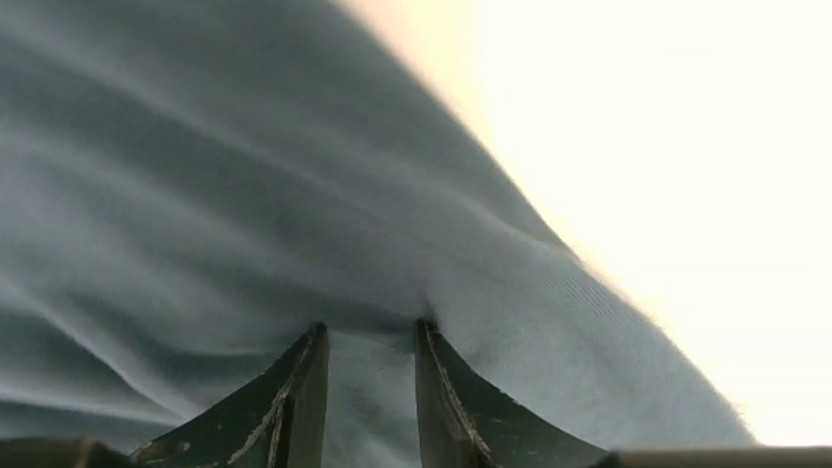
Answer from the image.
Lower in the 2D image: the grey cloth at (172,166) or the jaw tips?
The jaw tips are lower in the 2D image.

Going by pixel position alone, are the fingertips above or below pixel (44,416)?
The fingertips appear above pixel (44,416) in the picture.

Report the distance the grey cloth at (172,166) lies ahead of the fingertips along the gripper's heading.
That'd be 2.0cm.

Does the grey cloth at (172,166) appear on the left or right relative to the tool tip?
Left, as far as I can tell.

